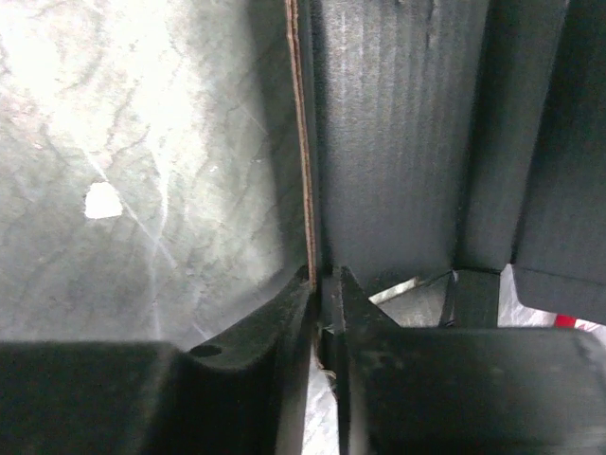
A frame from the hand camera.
- At what distance from the camera does point x=158, y=69 appear? [inches] Just the number.
= 4.2
- depth from camera for point x=246, y=159
[inches] Just the number.
= 5.0
- Answer this for the image: point x=376, y=157 closer to the camera than point x=345, y=290? (yes/no)
= No.
- How far is point x=285, y=81 from me, looking through this camera? [inches] Just the number.
= 4.8
- Camera distance of point x=148, y=117? [inches] Just the number.
= 4.3
